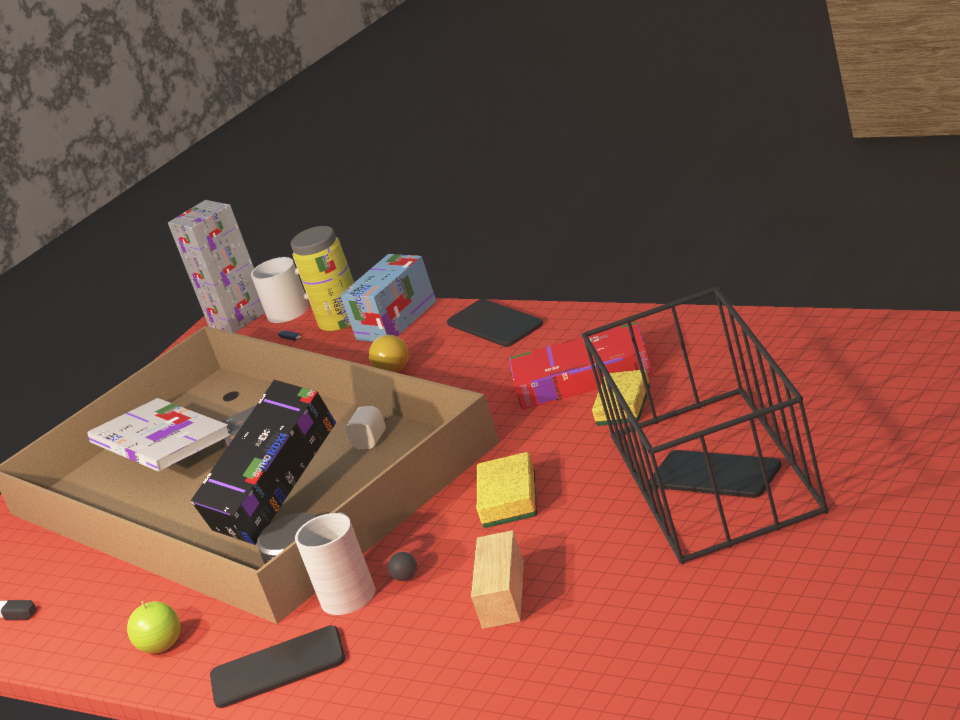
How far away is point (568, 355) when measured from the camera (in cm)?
250.8

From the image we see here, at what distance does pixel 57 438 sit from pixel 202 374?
259 mm

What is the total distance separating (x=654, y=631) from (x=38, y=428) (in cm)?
257.7

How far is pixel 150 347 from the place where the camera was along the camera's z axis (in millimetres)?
4498

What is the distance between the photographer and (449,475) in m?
2.38

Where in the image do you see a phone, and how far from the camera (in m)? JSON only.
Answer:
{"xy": [276, 666], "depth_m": 2.129}

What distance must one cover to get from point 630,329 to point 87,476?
0.85m

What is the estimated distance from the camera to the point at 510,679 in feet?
6.58

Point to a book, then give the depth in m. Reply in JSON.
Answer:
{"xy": [158, 434], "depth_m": 2.588}

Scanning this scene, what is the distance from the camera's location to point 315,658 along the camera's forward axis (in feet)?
6.96

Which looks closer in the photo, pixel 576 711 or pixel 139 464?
pixel 576 711

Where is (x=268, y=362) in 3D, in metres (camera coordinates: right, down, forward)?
(-0.308, 0.004, 2.734)

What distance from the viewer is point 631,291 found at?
4059 mm

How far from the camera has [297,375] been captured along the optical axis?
2.70 m

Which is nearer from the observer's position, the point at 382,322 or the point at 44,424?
the point at 382,322

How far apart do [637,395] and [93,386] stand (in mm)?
2291

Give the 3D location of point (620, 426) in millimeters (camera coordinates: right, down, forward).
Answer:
(168, 79, 2241)

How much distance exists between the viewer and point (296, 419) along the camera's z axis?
2.35m

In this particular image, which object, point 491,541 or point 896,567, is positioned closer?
point 896,567
